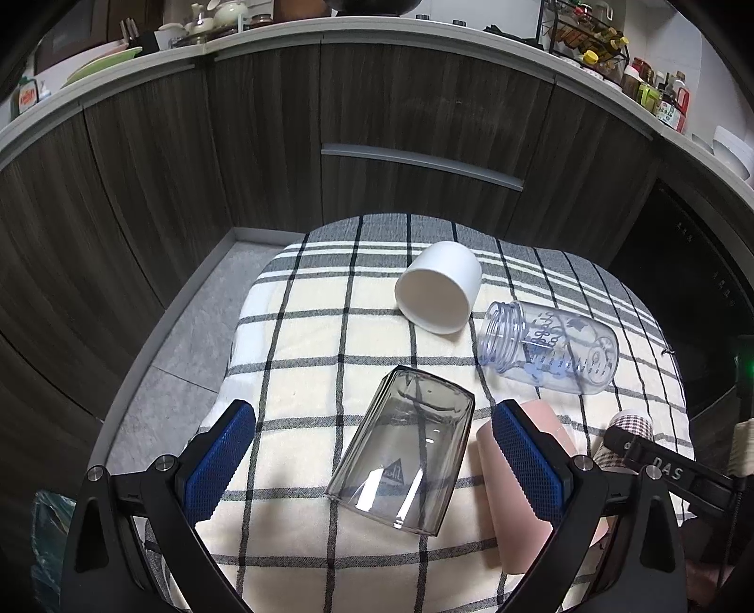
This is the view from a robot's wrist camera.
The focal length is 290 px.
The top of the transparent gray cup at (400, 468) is 2 inches above the tabletop.
